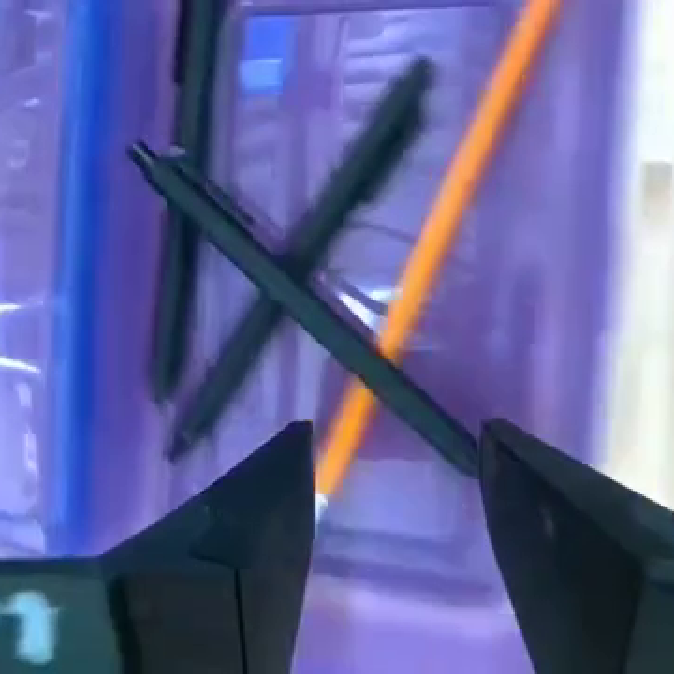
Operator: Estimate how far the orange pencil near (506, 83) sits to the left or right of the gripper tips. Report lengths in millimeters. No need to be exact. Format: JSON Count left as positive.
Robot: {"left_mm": -35}
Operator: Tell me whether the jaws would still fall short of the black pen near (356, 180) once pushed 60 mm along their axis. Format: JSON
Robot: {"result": true}
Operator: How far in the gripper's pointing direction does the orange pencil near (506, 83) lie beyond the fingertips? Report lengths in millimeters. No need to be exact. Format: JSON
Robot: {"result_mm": 89}
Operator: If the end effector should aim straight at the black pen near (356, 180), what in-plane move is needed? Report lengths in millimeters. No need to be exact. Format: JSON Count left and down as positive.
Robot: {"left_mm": 8, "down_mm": -39}
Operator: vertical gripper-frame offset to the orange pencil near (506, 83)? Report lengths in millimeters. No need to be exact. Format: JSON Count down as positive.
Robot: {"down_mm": -66}
